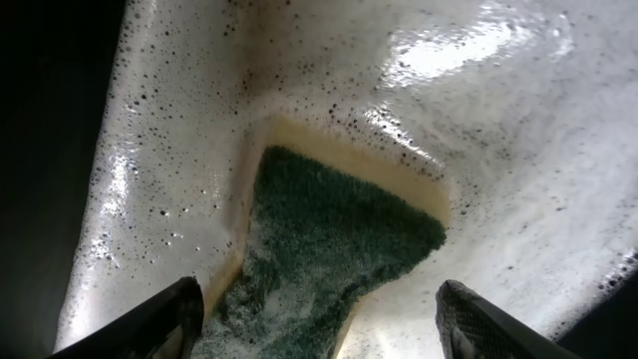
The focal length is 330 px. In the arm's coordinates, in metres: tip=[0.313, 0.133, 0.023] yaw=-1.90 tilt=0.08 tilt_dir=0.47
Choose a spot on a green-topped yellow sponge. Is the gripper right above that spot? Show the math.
Green-topped yellow sponge: pixel (339, 239)
Where the gripper would land: (318, 276)
Gap right in the image ≈ 0.007 m
Gap up in the image ≈ 0.012 m
Image right, in the arm's axes = (cos(yaw), sin(yaw)) = (cos(-1.90), sin(-1.90)) = (-0.323, -0.946)
Image up, in the arm's axes = (-sin(yaw), cos(yaw)) = (0.946, -0.323)
Move = gap right × image right + gap up × image up = 0.007 × (-0.323, -0.946) + 0.012 × (0.946, -0.323) = (0.009, -0.010) m
Goal = tip + move = (0.313, 0.133) + (0.009, -0.010) = (0.322, 0.123) m
Distance to move = √(0.009² + (-0.010)²) = 0.013 m
Lined up (within 0.02 m)? 0.013 < 0.02, so yes
